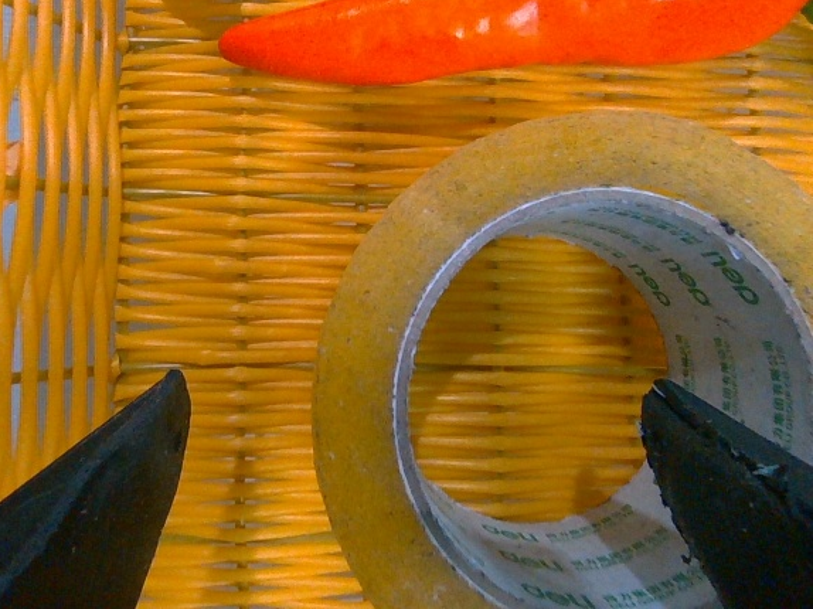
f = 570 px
Trimming the picture from its right side, which would disappear sooner: the roll at pixel (374, 354) or the carrot at pixel (516, 7)? Answer: The carrot
Is it untrue that the roll at pixel (374, 354) is not left of the carrot at pixel (516, 7)? Answer: Yes
If the image were displayed upside down on a monitor, which of the carrot at pixel (516, 7) or the roll at pixel (374, 354) would a viewer see further up the screen? Answer: The roll
If this image were a map with north pointing up, which of the carrot at pixel (516, 7) or the roll at pixel (374, 354) would lie further north? Answer: The carrot
